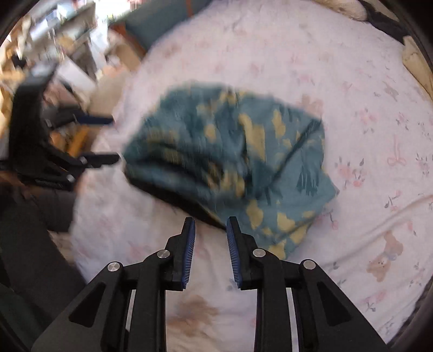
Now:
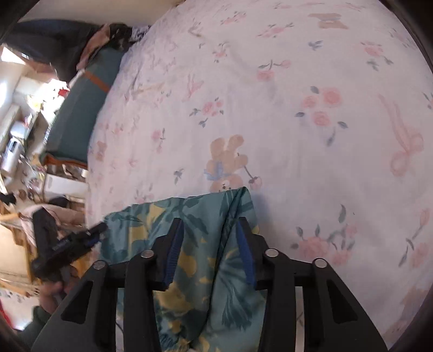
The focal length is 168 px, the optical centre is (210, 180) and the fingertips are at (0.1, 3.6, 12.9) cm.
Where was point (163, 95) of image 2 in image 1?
[267, 48]
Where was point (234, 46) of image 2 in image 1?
[333, 61]
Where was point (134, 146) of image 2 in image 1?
[222, 62]
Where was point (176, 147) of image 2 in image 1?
[272, 81]
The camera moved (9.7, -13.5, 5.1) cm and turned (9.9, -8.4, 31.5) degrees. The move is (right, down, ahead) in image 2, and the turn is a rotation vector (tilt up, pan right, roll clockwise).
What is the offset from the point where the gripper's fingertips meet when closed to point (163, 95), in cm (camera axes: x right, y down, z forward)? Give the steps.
Same point in image 1: (267, 48)
Lens distortion: large, but it has little effect on this depth
With the camera's turn undone = (267, 48) rotated by (-9.9, 8.4, -31.5) degrees = (221, 71)
Shift in x = 221 - 163 = 58 px
Pixels from centre = 221 - 210 = 11 px
Depth = (focal length * move right - pixels from centre * move ahead) / shift = (168 * 9.7 - 11 * 5.1) / 58 = (1629.6 - 56.1) / 58 = 1573.5 / 58 = 27.1 cm
Right of the camera ≈ -8.8 cm
Down from the camera ≈ -15.6 cm
Offset = (right, down, depth) - fingertips = (-8.8, -15.6, 27.1) - (0.1, 3.6, 12.9) = (-8.9, -19.2, 14.2) cm
Is that point where the fingertips would close? no
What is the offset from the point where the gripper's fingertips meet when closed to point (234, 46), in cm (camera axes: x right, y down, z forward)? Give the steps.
Same point in image 1: (333, 61)
Lens distortion: too large to triangulate
Estimated depth ≈ 18.4 cm
Right of the camera ≈ 3.5 cm
Down from the camera ≈ -19.4 cm
Offset = (right, down, depth) - fingertips = (3.5, -19.4, 18.4) - (0.1, 3.6, 12.9) = (3.4, -23.0, 5.5) cm
Is that point where the fingertips would close? no
